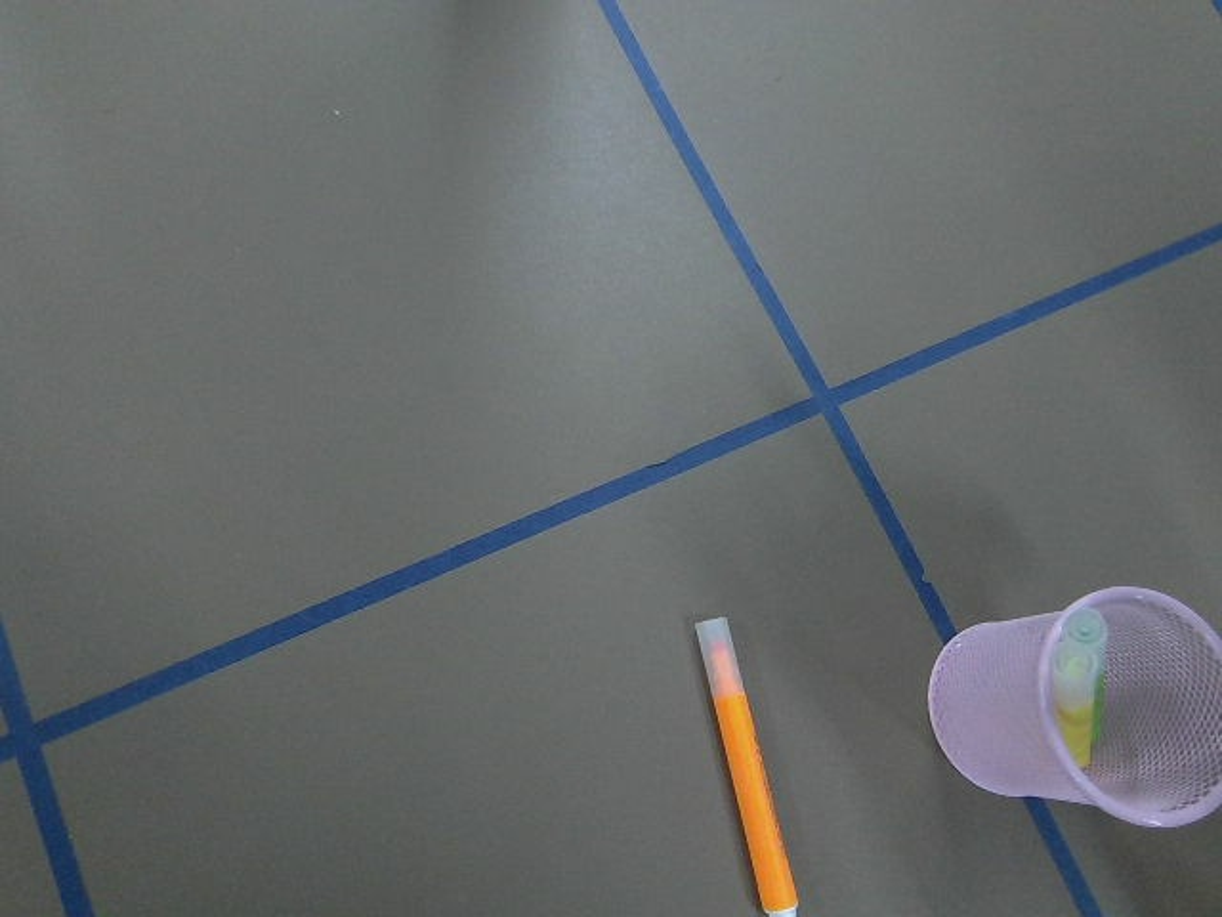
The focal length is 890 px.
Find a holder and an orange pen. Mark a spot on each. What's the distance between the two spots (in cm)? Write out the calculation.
Holder: at (1011, 738), depth ≈ 36.8 cm
Orange pen: at (743, 765), depth ≈ 39.8 cm
Offset across the image ≈ 10.9 cm
Depth offset = 39.8 − 36.8 = 3.0 cm
Total distance = √(offset across the image² + depth offset²) = √(10.9² + 3.0²) = 11.3 cm
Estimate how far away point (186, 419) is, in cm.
41.7
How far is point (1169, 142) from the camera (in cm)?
54.6
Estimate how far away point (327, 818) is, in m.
0.381
